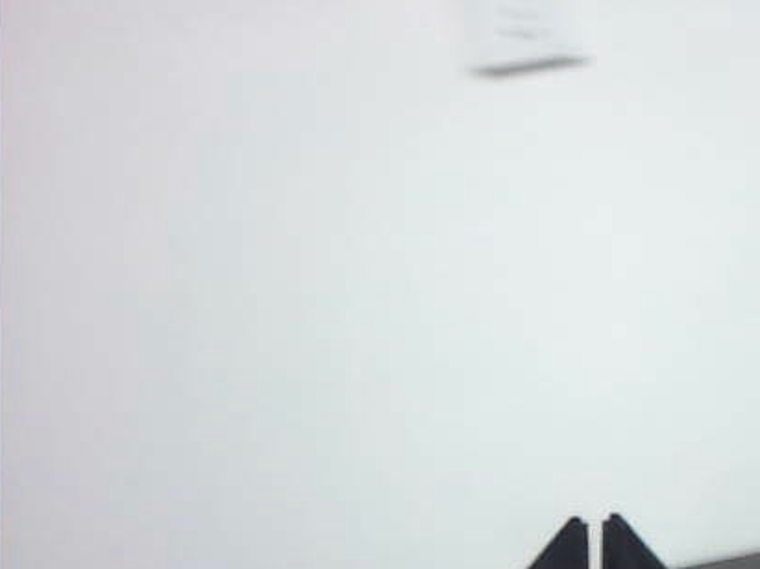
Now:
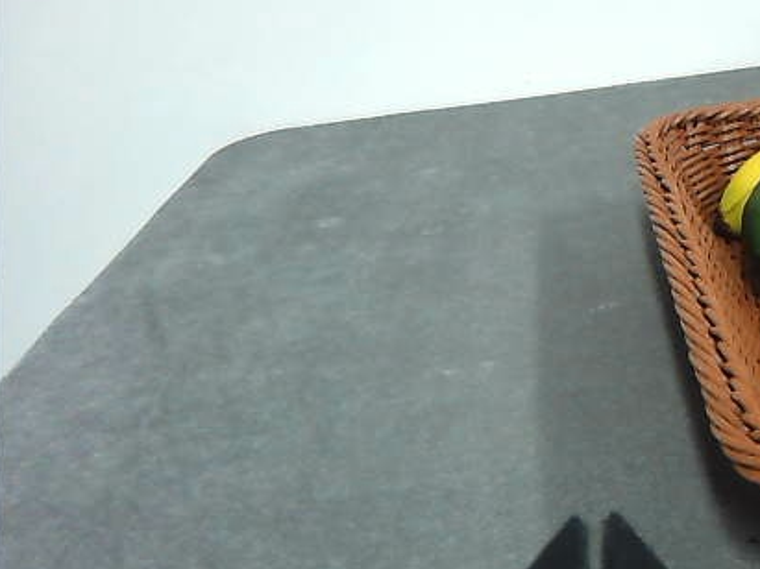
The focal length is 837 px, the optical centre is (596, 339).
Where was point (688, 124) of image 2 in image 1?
out of view
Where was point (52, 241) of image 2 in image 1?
out of view
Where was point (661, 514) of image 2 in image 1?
out of view
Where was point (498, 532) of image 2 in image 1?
out of view
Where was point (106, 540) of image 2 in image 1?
out of view
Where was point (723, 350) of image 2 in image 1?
out of view
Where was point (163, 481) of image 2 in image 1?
out of view
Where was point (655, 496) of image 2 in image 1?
out of view
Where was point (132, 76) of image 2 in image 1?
out of view
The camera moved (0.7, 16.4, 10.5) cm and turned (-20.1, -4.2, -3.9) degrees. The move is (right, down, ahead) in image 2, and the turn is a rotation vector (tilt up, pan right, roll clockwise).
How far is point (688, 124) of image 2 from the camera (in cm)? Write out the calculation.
Match in image 1: out of view, so can't triangulate
Estimated depth ~ 43.8 cm
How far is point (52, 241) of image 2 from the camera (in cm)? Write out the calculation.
Match in image 1: out of view, so can't triangulate
Estimated depth ~ 73.2 cm
